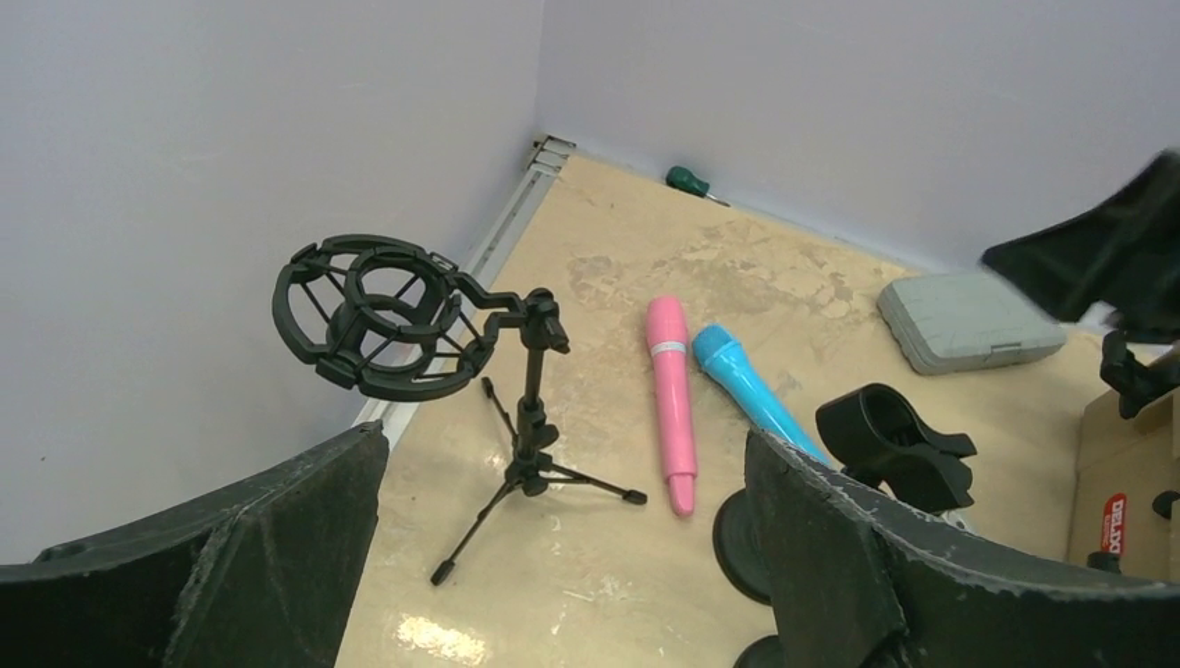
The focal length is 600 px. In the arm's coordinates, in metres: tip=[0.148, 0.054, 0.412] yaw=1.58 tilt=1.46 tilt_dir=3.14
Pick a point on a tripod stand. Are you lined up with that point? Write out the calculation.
Tripod stand: pixel (543, 334)
Going straight down, the gripper lands at: (525, 661)
Gap right in the picture ≈ -0.006 m (as if seen from straight overhead; perspective puts the point's pixel right of the landing spot)
Gap up in the picture ≈ 0.126 m
Picture right, in the arm's axes = (cos(yaw), sin(yaw)) = (cos(1.58), sin(1.58)) = (-0.009, 1.000)
Picture up, in the arm's axes = (-sin(yaw), cos(yaw)) = (-1.000, -0.009)
Move = gap right × picture right + gap up × picture up = -0.006 × (-0.009, 1.000) + 0.126 × (-1.000, -0.009) = (-0.126, -0.007) m
New position = tip + move = (0.148, 0.054) + (-0.126, -0.007) = (0.022, 0.047) m
Distance to move = √((-0.126)² + (-0.007)²) = 0.126 m
Lined up (within 0.02 m)? 0.126 ≥ 0.02, so no
